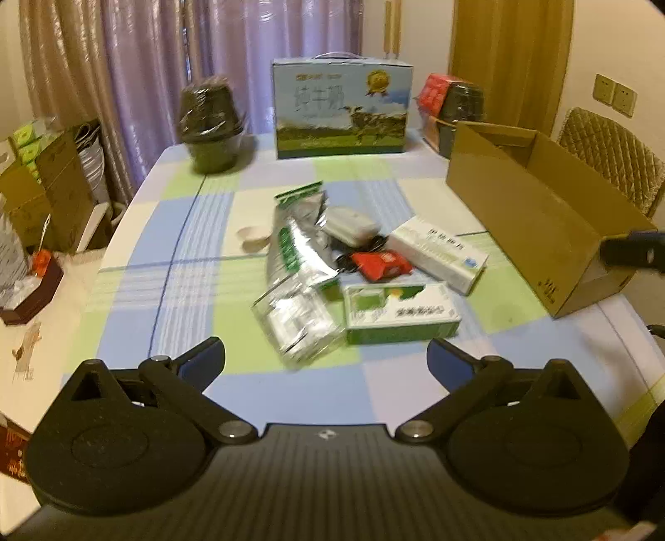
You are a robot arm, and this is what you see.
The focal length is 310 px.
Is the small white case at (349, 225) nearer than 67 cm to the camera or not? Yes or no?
Yes.
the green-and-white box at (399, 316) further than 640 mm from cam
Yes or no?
No.
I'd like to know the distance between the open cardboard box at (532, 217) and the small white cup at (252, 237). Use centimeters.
36.7 cm.
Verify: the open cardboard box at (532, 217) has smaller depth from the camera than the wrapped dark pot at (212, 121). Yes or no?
Yes.
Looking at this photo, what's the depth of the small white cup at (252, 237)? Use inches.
15.6 in.
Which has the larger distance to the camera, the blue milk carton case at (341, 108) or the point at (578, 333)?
The blue milk carton case at (341, 108).
